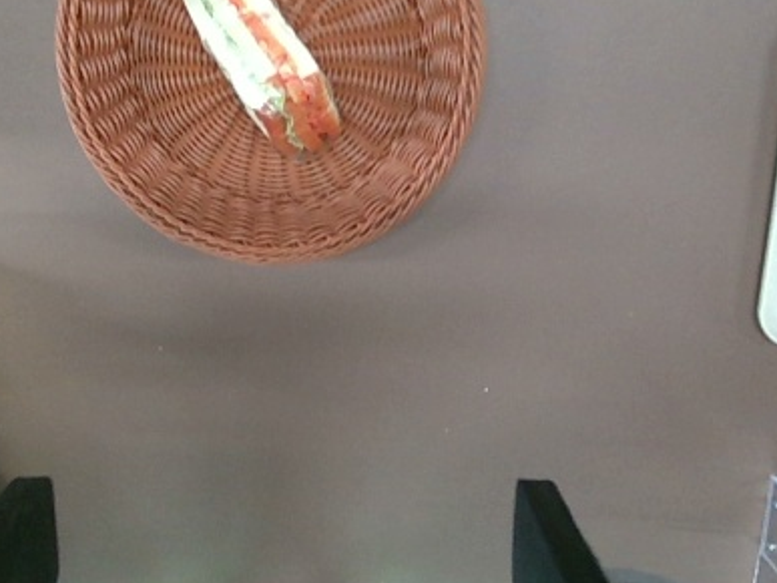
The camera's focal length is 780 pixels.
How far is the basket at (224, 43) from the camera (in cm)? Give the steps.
True span ~ 29.2 cm
Edge pixels: (57, 43), (482, 43)
Apparent span = 482 - 57 = 425 px
Distance = focal length * true span / apparent span = 780 * 29.2 / 425 = 53.6 cm
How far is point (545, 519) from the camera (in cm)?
12.9
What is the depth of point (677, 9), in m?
0.567
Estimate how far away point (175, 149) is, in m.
0.596
